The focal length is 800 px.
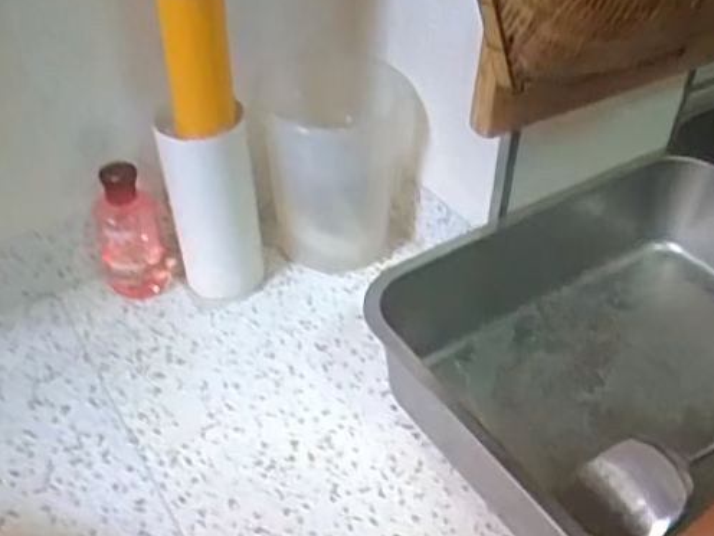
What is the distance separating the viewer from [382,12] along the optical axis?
695 millimetres

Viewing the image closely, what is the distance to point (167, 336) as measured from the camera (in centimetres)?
69.8

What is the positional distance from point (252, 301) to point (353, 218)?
12.0 cm

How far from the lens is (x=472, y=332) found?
689 mm

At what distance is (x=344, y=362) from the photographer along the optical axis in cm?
67.9

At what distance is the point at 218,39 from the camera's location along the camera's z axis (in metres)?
0.59

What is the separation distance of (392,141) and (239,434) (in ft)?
0.93

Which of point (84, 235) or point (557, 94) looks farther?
point (84, 235)

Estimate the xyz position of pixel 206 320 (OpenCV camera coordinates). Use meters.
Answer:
(-0.133, 0.046, 0.716)

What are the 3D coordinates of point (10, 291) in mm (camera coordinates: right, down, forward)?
(-302, 21, 704)

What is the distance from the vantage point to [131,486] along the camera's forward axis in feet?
1.94

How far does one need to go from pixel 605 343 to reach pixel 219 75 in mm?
390

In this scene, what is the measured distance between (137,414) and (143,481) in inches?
2.47

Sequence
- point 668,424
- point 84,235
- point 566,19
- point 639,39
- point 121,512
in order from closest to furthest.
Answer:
point 566,19
point 639,39
point 121,512
point 668,424
point 84,235

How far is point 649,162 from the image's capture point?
0.73 metres

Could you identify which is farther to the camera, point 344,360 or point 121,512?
point 344,360

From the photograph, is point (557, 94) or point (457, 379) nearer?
point (557, 94)

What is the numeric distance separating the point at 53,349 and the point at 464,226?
36.8 cm

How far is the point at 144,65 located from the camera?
0.62 m

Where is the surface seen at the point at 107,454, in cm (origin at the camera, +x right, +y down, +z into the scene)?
(-18.8, 14.0, 61.0)

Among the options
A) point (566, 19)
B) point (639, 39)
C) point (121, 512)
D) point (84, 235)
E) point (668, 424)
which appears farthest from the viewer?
point (84, 235)

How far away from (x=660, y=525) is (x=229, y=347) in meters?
0.36

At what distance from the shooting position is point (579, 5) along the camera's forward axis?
452mm
